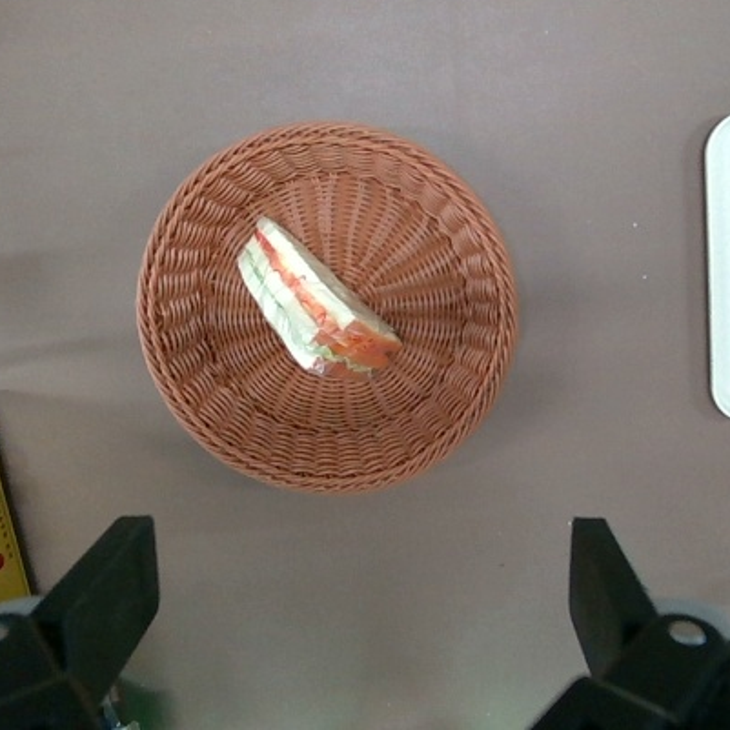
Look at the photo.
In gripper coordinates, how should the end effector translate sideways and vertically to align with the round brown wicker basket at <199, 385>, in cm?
16.8 cm to the left and 8.4 cm down
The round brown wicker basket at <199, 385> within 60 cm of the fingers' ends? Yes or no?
Yes
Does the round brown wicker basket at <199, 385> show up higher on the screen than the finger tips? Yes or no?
Yes
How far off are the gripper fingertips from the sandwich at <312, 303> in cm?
33.9 cm
